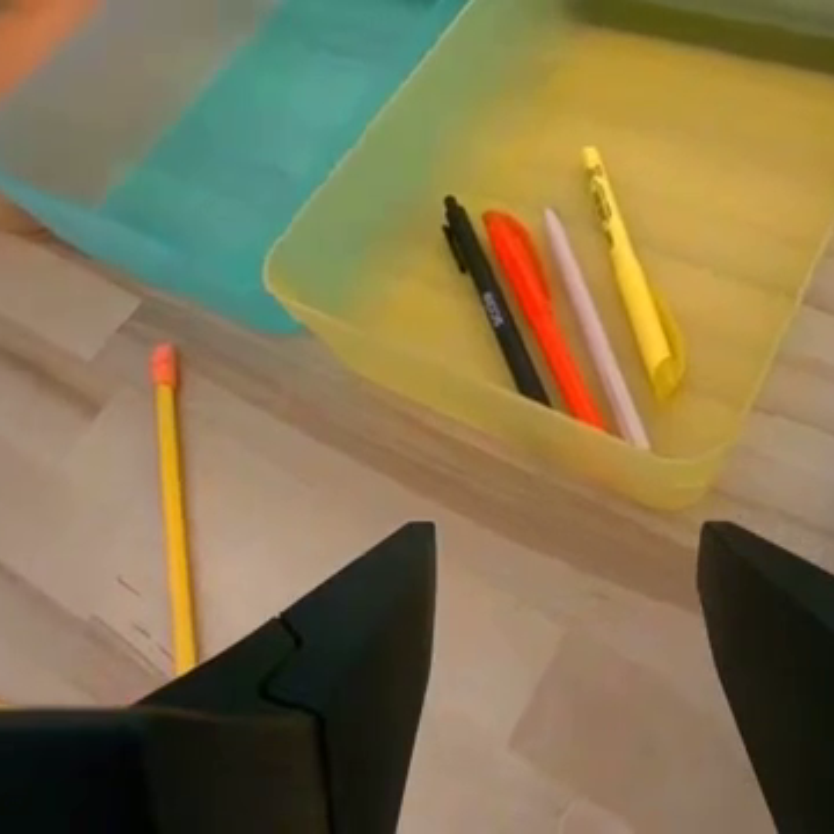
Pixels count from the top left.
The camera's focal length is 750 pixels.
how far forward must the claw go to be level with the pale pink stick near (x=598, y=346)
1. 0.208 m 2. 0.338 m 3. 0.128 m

1. 0.208 m

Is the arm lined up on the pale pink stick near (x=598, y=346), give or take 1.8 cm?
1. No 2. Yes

1. No

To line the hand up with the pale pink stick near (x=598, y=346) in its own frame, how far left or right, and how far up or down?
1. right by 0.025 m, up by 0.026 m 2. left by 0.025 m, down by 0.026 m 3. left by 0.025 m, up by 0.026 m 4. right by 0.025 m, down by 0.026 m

4. right by 0.025 m, down by 0.026 m

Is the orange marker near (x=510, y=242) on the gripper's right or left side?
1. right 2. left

2. left

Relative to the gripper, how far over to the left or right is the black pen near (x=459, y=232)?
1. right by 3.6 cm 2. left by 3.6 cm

2. left by 3.6 cm

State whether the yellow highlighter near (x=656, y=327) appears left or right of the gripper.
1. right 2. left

1. right

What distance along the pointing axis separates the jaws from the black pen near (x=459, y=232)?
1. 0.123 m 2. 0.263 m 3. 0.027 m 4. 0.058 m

2. 0.263 m

